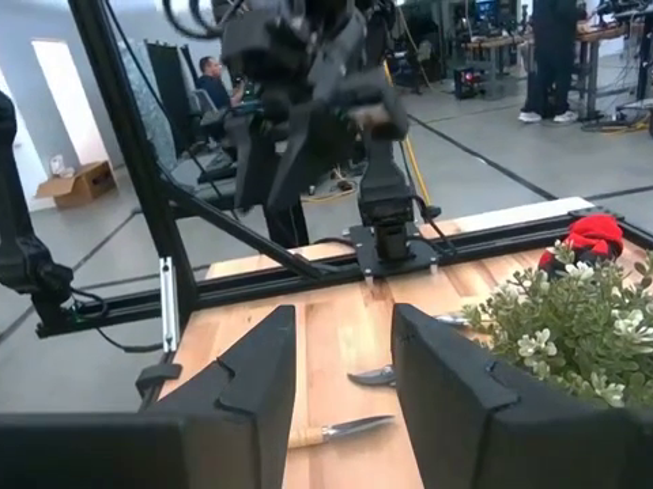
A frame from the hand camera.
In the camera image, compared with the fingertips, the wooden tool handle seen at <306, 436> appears lower.
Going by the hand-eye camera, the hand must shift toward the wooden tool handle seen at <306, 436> down.
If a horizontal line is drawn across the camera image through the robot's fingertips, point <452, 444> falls below it.
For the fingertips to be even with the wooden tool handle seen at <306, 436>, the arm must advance 27 cm.
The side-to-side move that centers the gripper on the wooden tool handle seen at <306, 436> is 1 cm left.
